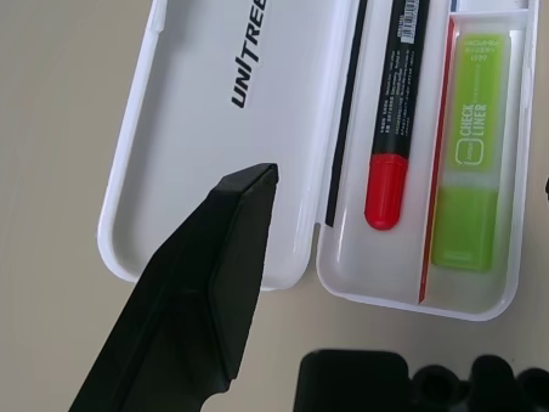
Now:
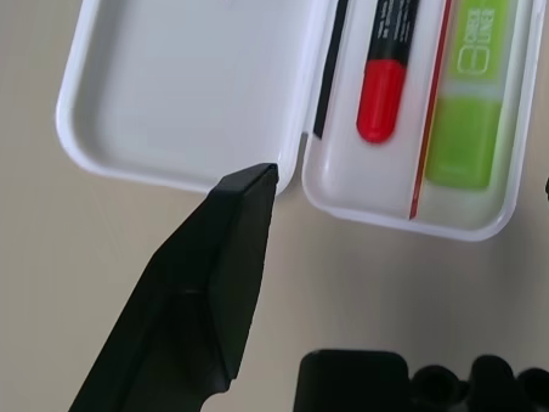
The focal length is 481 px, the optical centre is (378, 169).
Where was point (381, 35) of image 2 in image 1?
[384, 131]
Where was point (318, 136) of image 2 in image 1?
[330, 226]
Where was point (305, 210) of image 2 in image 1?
[321, 295]
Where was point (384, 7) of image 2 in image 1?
[385, 105]
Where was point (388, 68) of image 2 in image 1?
[391, 161]
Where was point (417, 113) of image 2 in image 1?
[420, 201]
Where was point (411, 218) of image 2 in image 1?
[420, 301]
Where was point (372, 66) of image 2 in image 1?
[376, 159]
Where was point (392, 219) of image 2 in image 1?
[403, 303]
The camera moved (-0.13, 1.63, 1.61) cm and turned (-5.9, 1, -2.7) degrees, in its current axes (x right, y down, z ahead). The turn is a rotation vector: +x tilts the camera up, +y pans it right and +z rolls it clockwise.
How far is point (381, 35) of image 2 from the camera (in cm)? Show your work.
Same point in image 1: (384, 131)
Lens distortion: small
Corrected for the turn = (384, 131) rotated by (5.9, -1, 2.7) degrees = (379, 81)
Parallax in y = 81 - 35 = 46 px
Pixels from centre = 81 - 169 = -88 px
Depth = (focal length · move down - pixels from centre · move ahead) / parallax = (481 · 1.63 - (-88) · 1.61) / 46 = (784.03 - (-141.68)) / 46 = 925.71 / 46 = 20.1 cm
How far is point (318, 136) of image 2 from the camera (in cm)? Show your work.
Same point in image 1: (330, 226)
Lens distortion: small
Corrected for the turn = (330, 226) rotated by (5.9, -1, 2.7) degrees = (320, 174)
Parallax in y = 174 - 136 = 38 px
Pixels from centre = 174 - 169 = 5 px
Depth = (focal length · move down - pixels from centre · move ahead) / parallax = (481 · 1.63 - 5 · 1.61) / 38 = (784.03 - 8.05) / 38 = 775.98 / 38 = 20.4 cm
